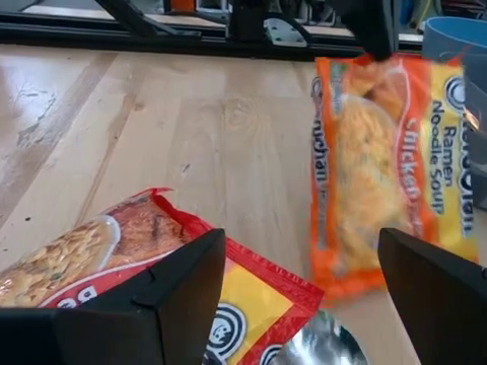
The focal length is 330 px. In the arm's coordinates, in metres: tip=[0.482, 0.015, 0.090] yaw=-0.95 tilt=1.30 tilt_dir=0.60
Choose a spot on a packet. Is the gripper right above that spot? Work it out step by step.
Packet: pixel (391, 173)
Spot straight below the gripper: (287, 315)
Offset right in the picture ≈ 0.061 m
Offset up in the picture ≈ 0.078 m
Picture right, in the arm's axes = (cos(yaw), sin(yaw)) = (cos(-0.95), sin(-0.95)) = (0.582, -0.813)
Picture up, in the arm's axes = (-sin(yaw), cos(yaw)) = (0.813, 0.582)
Move = offset right * picture right + offset up * picture up = 0.061 * (0.582, -0.813) + 0.078 * (0.813, 0.582) = (0.099, -0.004) m
Target = tip + move = (0.482, 0.015) + (0.099, -0.004) = (0.581, 0.011) m
Length of the move = sqrt(0.099^2 + (-0.004)^2) = 0.099 m
Lined up (within 0.02 m)? 0.099 >= 0.02, so no
